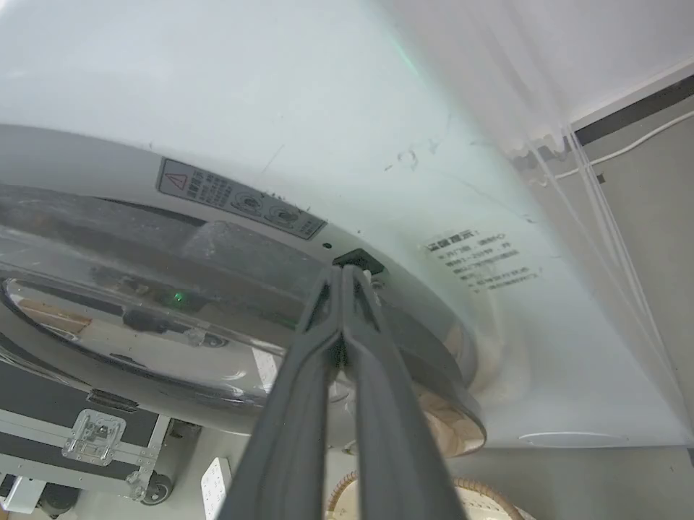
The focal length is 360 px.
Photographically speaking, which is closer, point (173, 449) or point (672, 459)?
point (672, 459)

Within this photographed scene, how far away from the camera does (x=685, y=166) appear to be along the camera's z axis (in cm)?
55.9

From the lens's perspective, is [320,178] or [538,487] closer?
[320,178]

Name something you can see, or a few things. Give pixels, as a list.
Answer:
- small black latch (358, 259)
- door (90, 318)

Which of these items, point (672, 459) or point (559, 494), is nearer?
point (672, 459)

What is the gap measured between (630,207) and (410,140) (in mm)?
661

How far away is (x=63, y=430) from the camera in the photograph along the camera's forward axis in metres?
0.801

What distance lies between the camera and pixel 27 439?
2.443ft

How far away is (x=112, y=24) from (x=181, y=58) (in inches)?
0.74

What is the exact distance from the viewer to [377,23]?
81 millimetres

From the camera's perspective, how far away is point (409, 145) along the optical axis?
11.0cm

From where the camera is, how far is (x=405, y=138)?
4.24 inches

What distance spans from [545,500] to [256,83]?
0.607 m

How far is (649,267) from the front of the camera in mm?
529

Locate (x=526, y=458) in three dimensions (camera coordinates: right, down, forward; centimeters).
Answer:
(25.9, 28.6, 51.4)

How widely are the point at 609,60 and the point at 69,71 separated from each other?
725mm

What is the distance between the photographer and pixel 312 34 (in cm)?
8.5

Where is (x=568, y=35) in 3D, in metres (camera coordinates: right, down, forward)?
(0.342, -0.348, 0.540)
